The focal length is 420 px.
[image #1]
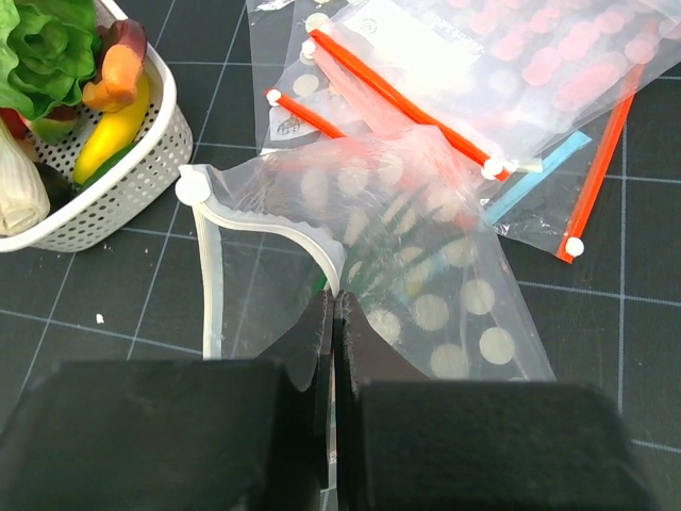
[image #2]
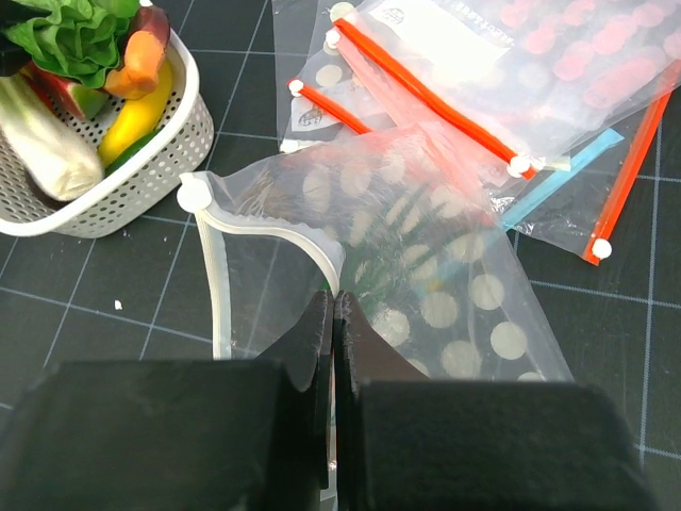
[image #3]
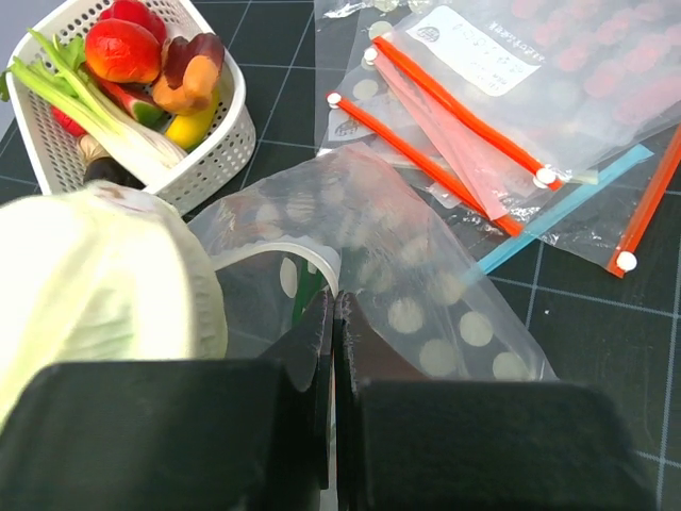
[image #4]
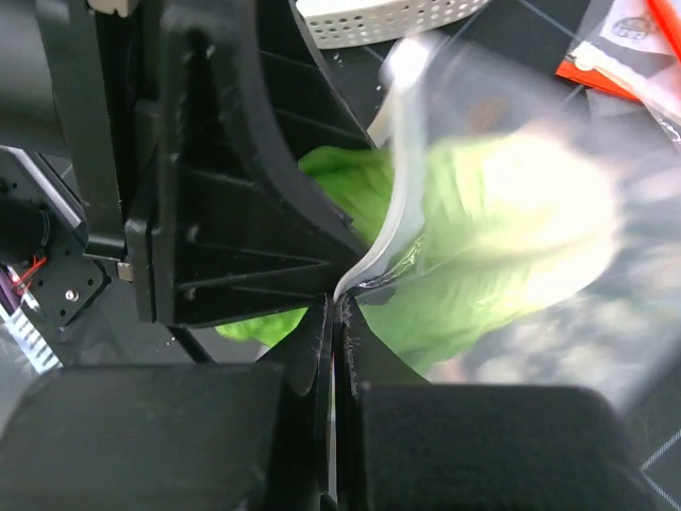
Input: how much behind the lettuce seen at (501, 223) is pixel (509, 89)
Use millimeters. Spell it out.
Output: One hundred sixty-five millimetres
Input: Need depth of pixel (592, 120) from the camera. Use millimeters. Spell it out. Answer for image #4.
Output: Three hundred fourteen millimetres
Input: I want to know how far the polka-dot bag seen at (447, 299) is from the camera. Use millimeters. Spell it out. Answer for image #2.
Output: Three hundred twenty-seven millimetres
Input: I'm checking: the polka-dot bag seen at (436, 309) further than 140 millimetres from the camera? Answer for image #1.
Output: Yes
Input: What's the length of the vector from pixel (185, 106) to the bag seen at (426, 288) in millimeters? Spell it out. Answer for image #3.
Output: Two hundred eighty millimetres
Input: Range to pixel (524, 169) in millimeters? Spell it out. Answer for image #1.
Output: Three hundred seventy-two millimetres
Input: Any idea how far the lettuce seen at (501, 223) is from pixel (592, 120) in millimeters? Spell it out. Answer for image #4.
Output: Two hundred fourteen millimetres
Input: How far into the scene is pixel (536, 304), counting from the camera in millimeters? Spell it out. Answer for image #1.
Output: Three hundred forty-two millimetres
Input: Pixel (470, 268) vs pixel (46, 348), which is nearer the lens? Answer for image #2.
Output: Pixel (470, 268)
